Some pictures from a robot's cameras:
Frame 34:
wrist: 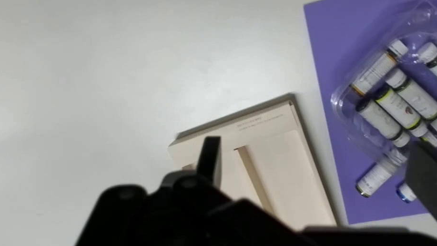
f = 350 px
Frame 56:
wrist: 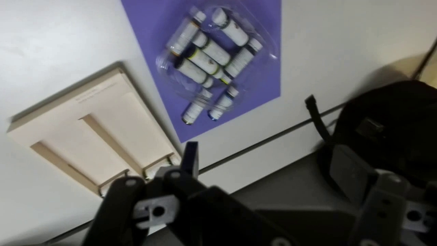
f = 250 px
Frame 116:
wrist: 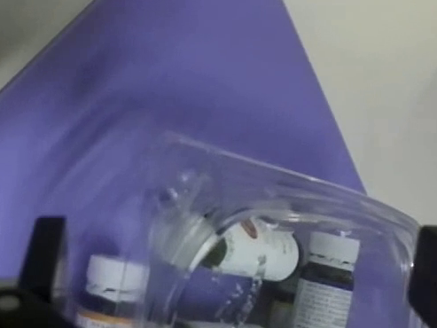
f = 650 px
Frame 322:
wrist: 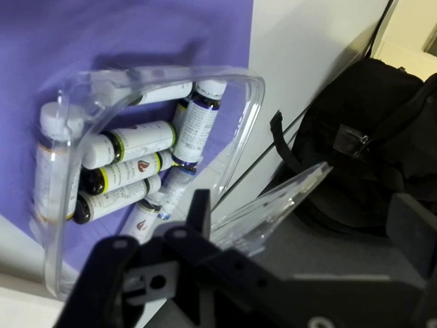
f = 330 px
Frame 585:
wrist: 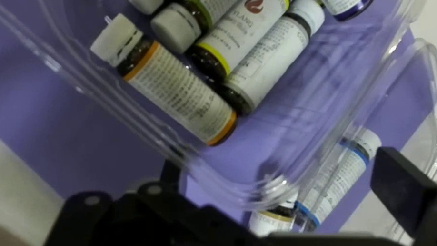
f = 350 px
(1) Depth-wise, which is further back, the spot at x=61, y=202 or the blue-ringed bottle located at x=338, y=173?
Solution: the blue-ringed bottle located at x=338, y=173
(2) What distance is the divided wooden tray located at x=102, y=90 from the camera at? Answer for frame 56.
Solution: 37.8 cm
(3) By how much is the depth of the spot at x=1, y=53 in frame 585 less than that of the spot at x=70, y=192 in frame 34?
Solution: 43.6 cm
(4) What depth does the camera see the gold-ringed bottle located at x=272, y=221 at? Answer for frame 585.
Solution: 20.7 cm
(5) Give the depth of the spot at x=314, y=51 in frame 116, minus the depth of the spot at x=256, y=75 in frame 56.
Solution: -17.8 cm
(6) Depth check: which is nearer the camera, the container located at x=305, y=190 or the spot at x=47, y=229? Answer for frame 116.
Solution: the spot at x=47, y=229
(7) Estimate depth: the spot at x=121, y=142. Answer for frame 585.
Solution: 18.0 cm
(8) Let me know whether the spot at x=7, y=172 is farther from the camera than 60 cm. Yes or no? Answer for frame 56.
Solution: no
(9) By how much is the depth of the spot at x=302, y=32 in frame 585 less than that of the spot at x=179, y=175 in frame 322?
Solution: 14.7 cm
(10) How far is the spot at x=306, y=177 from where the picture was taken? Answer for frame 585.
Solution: 22.3 cm
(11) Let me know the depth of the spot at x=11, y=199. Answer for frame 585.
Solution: 16.0 cm
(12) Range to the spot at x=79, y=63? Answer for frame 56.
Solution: 36.7 cm
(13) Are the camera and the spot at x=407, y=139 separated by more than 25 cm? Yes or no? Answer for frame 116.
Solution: yes
